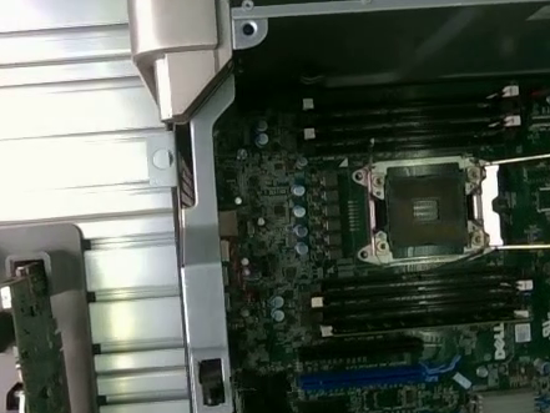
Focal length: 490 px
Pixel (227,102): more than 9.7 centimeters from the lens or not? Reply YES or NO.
YES

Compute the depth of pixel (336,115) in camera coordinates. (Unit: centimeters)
35.8

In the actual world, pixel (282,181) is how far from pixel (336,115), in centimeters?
6.0

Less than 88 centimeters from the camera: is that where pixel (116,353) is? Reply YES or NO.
YES

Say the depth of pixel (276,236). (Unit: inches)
13.9

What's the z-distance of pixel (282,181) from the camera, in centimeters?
35.5

